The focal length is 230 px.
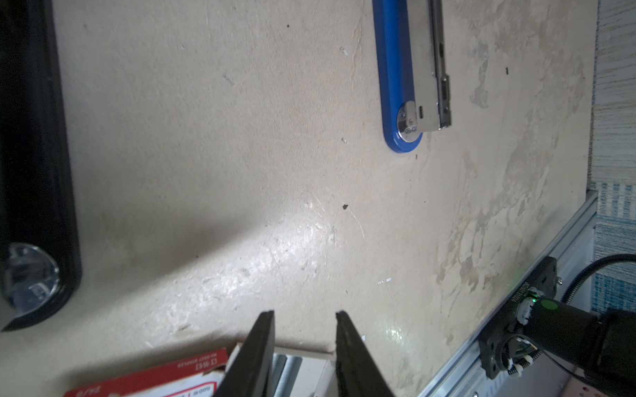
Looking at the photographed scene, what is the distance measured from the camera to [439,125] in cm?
16.1

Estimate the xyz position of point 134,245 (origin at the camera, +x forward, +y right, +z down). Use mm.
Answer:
(108, -88, 21)

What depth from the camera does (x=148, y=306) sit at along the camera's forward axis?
115mm

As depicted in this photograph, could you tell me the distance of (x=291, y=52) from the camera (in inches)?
5.25

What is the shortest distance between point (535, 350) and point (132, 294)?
53.2 centimetres

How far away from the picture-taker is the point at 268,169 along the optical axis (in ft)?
0.448

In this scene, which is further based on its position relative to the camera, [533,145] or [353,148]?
[533,145]

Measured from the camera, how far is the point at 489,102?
0.811 feet

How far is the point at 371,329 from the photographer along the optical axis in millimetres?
204

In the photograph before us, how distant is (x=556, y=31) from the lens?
30.0 centimetres

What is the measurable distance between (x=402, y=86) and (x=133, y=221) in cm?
18.1

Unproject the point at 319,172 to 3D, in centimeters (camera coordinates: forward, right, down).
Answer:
(15.5, 0.0, -1.6)

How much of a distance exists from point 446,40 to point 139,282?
0.270 metres

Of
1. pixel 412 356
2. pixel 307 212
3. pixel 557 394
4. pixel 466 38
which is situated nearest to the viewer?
pixel 307 212

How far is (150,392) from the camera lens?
0.357 ft

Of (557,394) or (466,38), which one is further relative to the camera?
(557,394)

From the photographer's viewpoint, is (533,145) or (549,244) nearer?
(533,145)

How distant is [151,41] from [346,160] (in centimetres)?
12.2

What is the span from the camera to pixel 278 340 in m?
0.158

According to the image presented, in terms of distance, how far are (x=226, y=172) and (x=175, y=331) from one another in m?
0.084

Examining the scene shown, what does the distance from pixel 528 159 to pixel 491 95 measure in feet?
0.396

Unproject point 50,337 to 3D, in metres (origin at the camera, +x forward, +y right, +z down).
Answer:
(0.097, -0.118, 0.058)

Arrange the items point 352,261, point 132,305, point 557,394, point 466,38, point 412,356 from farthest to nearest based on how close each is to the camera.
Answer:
1. point 557,394
2. point 412,356
3. point 466,38
4. point 352,261
5. point 132,305
